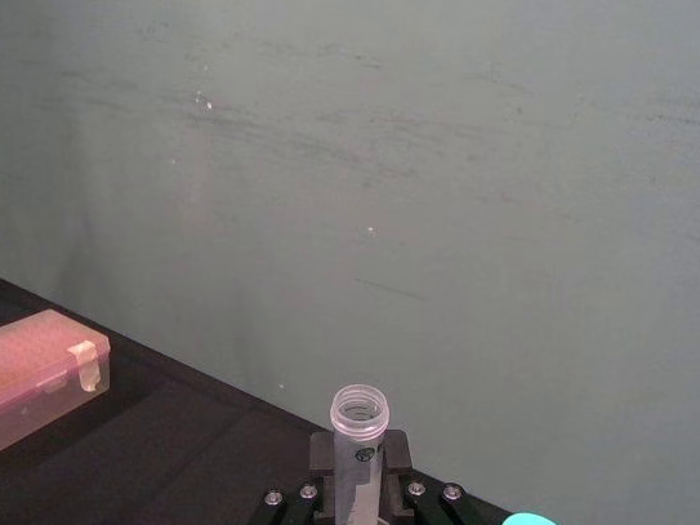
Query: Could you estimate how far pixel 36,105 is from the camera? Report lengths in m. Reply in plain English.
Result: Pixel 36,105 appears at a camera distance of 1.005 m.
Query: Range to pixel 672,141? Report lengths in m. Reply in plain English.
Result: The photo places pixel 672,141 at a depth of 0.575 m.
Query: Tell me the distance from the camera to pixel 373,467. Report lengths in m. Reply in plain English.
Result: Pixel 373,467 has a depth from the camera of 0.151 m.
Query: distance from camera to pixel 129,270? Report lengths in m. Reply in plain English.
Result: From the viewpoint of this photo, pixel 129,270 is 1.035 m away.
